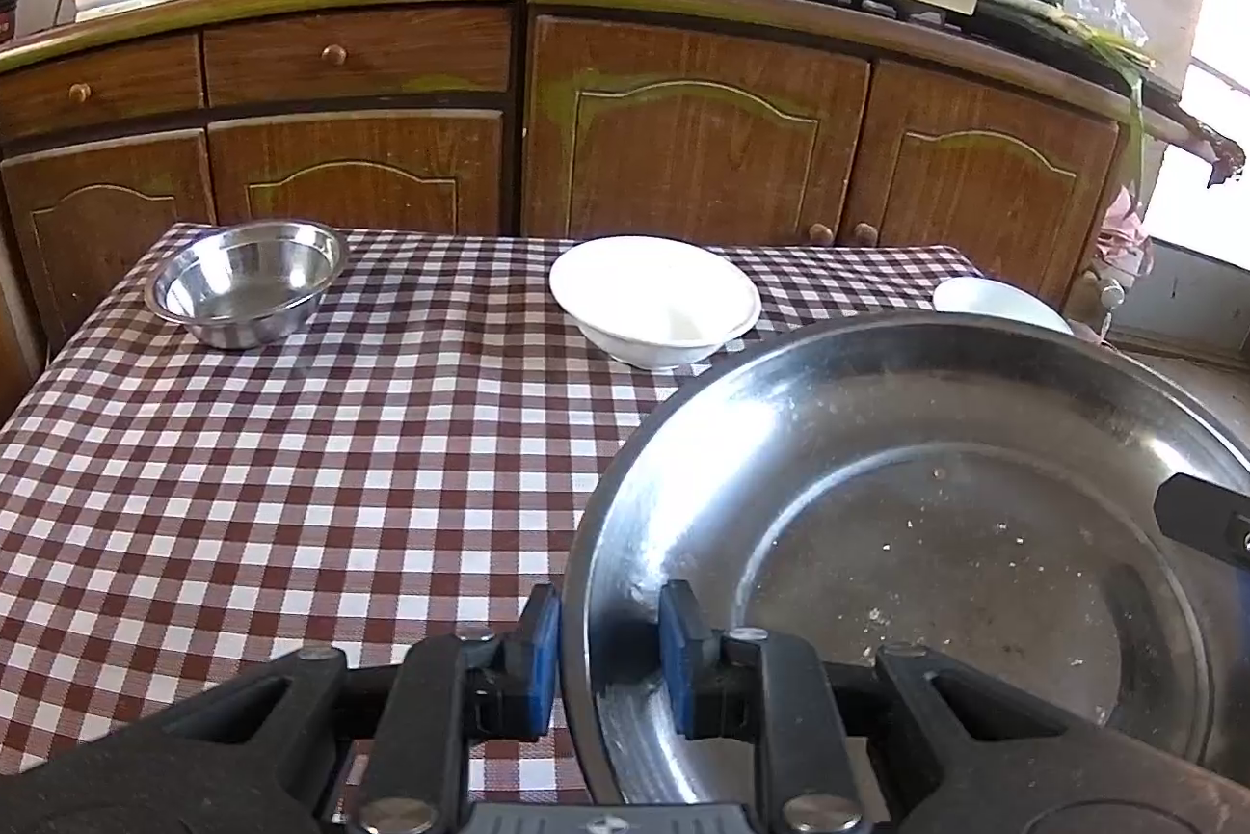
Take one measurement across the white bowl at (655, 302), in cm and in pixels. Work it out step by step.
Real size ≈ 15.1 cm
Edges: (548, 285), (757, 323)
Apparent size = √((757 - 548)² + (323 - 285)²) = 212 px
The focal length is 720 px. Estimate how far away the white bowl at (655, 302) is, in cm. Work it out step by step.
Distance from the camera = focal length × real size / apparent size = 720 × 15.1 / 212 = 51.3 cm
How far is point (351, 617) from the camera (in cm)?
33.5
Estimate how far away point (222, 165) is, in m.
0.740
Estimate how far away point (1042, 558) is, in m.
0.184
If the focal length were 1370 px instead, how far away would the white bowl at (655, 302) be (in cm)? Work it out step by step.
Distance from the camera = focal length × real size / apparent size = 1370 × 15.1 / 212 = 97.6 cm
